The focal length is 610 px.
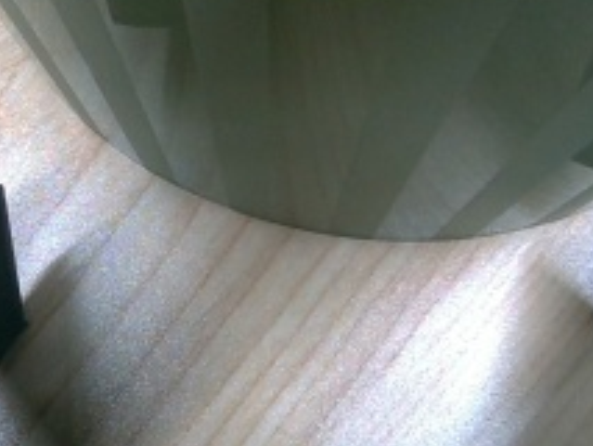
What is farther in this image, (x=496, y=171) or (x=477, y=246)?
(x=477, y=246)

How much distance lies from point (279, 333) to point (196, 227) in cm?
2.3

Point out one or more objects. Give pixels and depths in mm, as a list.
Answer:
- bucket wall [396,37]: 49 mm

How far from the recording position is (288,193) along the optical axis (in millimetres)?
88

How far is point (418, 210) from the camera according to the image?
0.09m

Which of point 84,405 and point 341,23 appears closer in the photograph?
point 341,23

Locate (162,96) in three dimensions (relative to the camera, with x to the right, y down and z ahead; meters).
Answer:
(-0.017, -0.016, 0.075)

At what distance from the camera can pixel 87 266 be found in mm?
98

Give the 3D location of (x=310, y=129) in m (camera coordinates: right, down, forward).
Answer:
(0.001, -0.010, 0.065)

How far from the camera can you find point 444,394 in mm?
93

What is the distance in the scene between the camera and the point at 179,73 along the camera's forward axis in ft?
0.20

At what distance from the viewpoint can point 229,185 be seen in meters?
0.09

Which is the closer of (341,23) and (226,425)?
(341,23)

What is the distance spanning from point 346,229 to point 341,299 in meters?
0.01

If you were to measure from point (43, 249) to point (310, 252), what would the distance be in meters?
0.04

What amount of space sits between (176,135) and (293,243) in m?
0.03

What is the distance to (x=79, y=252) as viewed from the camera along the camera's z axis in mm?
98

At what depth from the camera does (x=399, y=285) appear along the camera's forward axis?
99 mm
